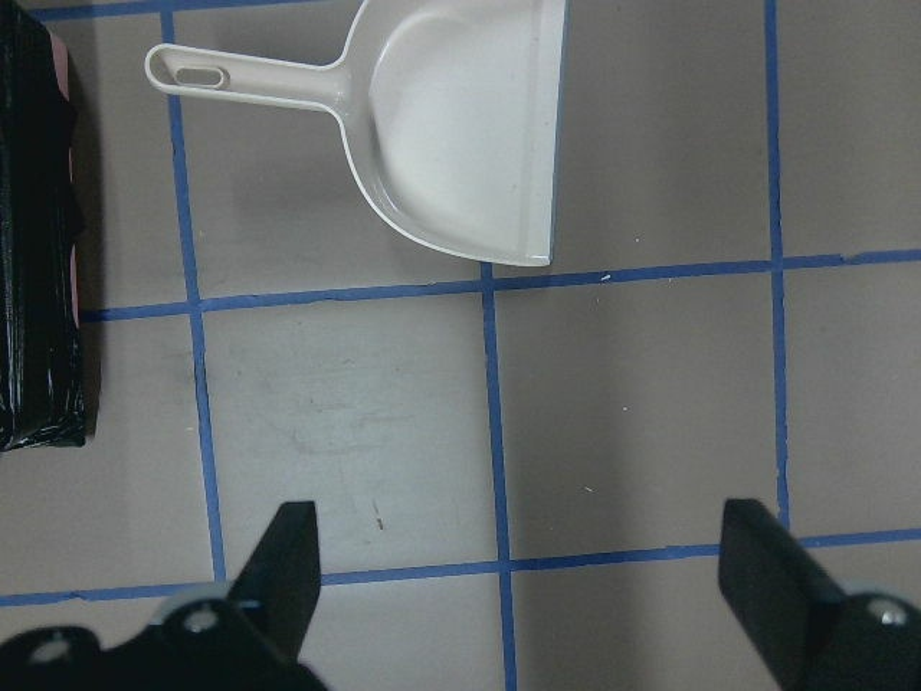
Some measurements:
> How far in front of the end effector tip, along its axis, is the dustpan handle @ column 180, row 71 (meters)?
0.324 m
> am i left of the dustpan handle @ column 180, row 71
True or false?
False
